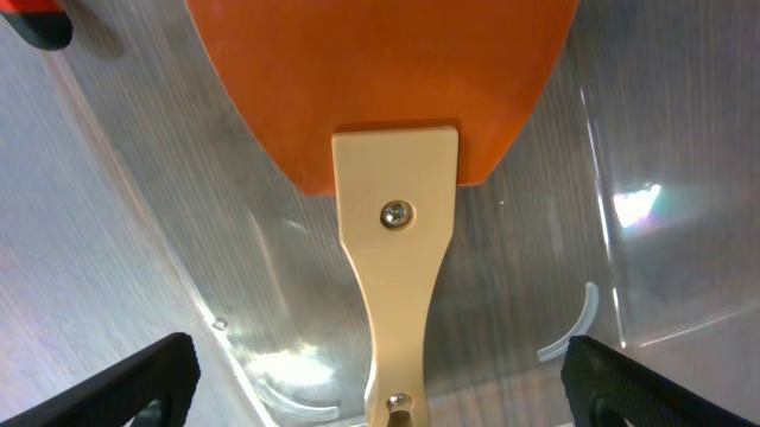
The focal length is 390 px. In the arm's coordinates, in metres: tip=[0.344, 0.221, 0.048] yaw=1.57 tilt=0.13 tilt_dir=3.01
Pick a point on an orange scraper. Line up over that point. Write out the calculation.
Orange scraper: pixel (384, 88)
Where the gripper would land: (375, 298)
Offset right in the picture ≈ 0.003 m
Offset up in the picture ≈ 0.062 m
Picture right, in the arm's axes = (cos(yaw), sin(yaw)) = (cos(1.57), sin(1.57)) = (0.001, 1.000)
Picture up, in the arm's axes = (-sin(yaw), cos(yaw)) = (-1.000, 0.001)
Move = offset right · picture right + offset up · picture up = 0.003 · (0.001, 1.000) + 0.062 · (-1.000, 0.001) = (-0.062, 0.003) m
New position = tip + move = (0.344, 0.221) + (-0.062, 0.003) = (0.282, 0.224) m
Length of the move = √((-0.062)² + 0.003²) = 0.062 m
Lined up before the move (within 0.02 m)? 0.062 ≥ 0.02, so no
